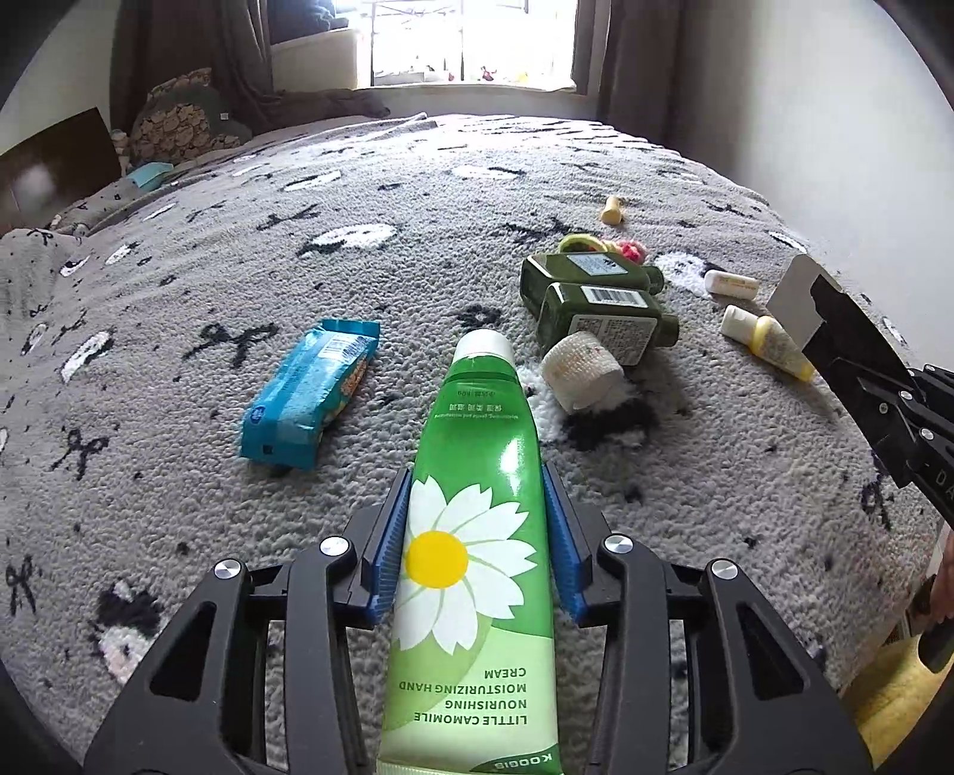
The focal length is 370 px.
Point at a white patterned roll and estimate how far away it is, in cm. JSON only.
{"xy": [578, 367], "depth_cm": 15.7}
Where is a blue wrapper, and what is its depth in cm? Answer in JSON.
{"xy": [283, 426], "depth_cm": 14.6}
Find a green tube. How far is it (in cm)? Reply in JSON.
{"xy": [471, 687], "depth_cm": 6.4}
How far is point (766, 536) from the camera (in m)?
0.123
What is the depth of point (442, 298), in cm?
24.2
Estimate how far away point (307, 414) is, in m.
0.148
